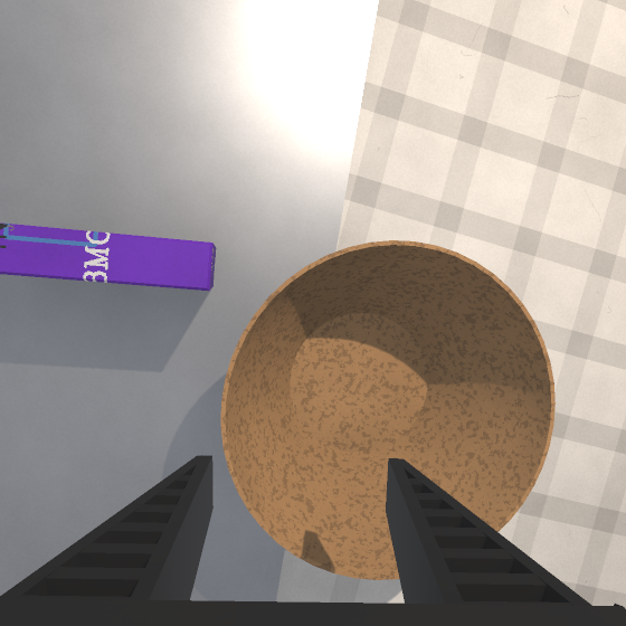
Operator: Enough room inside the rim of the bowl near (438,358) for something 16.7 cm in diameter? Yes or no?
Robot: No
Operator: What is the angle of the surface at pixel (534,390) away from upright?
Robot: 18°
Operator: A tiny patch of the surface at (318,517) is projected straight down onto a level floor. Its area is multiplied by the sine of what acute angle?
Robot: 26°
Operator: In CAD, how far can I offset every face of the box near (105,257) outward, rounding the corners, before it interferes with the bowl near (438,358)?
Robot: 1.7 cm
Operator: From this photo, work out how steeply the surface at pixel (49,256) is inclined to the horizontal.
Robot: 0°
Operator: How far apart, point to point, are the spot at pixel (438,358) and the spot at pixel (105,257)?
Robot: 12.4 cm
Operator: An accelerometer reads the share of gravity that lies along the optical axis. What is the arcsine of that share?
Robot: 81°
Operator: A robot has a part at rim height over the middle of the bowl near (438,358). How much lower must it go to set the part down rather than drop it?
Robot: 4.7 cm
